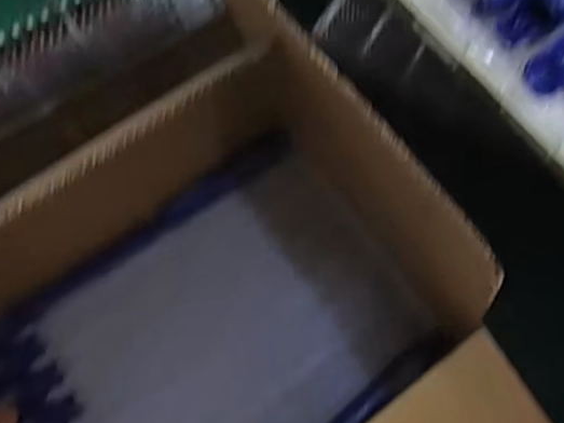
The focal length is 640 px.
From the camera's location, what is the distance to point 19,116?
85.6 cm

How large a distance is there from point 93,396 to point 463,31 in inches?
22.05

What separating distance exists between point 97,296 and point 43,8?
37.1 cm

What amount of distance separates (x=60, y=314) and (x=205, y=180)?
220mm

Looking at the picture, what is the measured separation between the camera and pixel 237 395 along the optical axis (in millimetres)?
752

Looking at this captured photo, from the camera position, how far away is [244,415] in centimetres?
74.2

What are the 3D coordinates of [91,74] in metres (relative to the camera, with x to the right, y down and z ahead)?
(-0.229, -0.172, 0.855)

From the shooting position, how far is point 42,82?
2.807 feet

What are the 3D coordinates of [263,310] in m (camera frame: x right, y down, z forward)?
(-0.016, 0.116, 0.779)

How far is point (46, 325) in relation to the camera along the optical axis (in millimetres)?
795

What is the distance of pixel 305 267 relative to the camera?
767 millimetres

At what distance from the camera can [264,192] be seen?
80.1 cm

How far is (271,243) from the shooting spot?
31.21 inches

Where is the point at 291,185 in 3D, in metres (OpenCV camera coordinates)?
(0.015, -0.032, 0.777)

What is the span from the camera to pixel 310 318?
0.753 m
